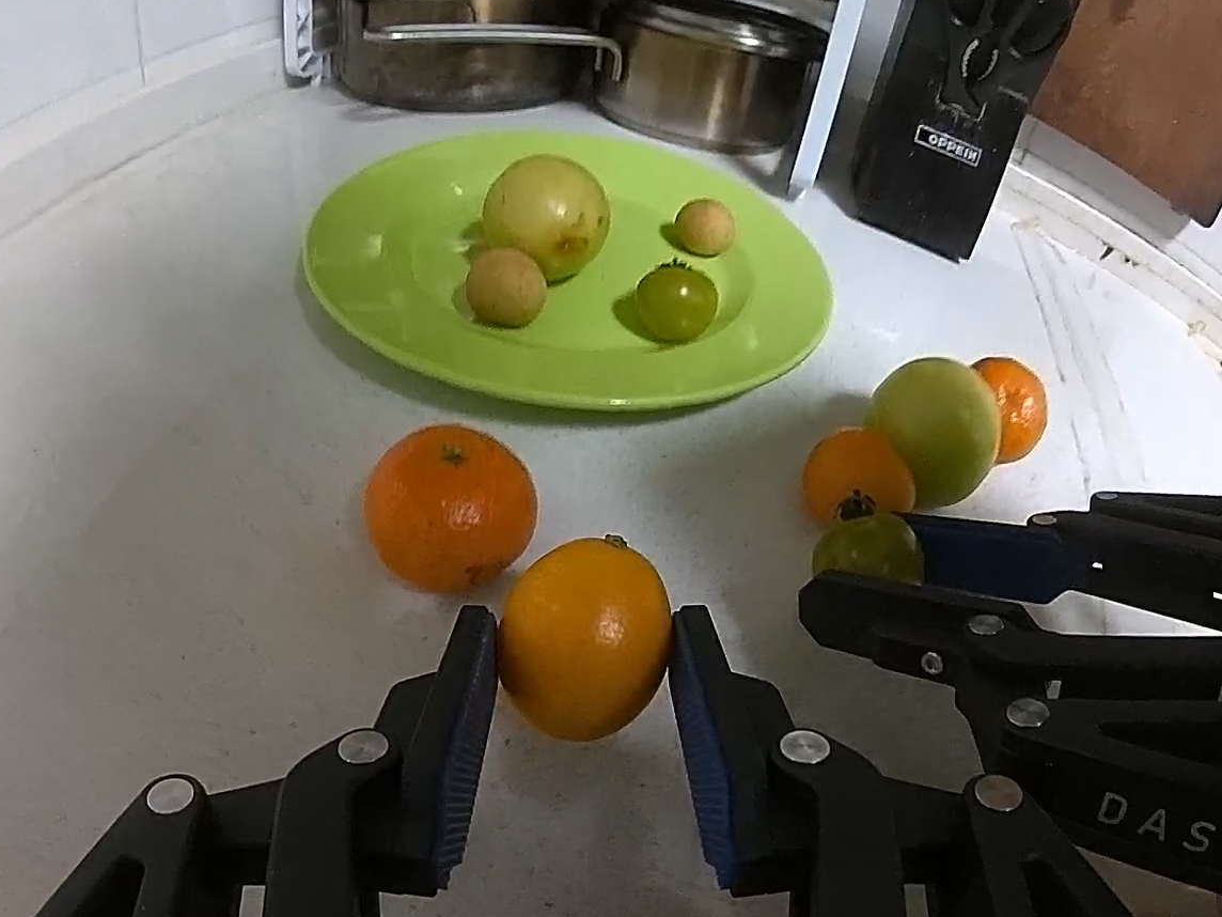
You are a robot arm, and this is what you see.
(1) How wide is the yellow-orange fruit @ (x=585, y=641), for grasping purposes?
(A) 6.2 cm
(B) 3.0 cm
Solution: (B) 3.0 cm
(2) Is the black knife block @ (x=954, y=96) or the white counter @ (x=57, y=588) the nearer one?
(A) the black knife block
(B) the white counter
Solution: (B) the white counter
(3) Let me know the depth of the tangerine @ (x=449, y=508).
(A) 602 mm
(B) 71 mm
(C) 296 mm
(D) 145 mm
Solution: (D) 145 mm
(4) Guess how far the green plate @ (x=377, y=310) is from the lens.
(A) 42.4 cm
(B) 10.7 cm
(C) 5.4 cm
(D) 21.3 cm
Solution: (D) 21.3 cm
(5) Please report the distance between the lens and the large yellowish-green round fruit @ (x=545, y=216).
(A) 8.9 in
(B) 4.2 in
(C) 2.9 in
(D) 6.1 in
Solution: (A) 8.9 in
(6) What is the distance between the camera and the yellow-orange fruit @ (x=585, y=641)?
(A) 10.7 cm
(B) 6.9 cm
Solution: (A) 10.7 cm
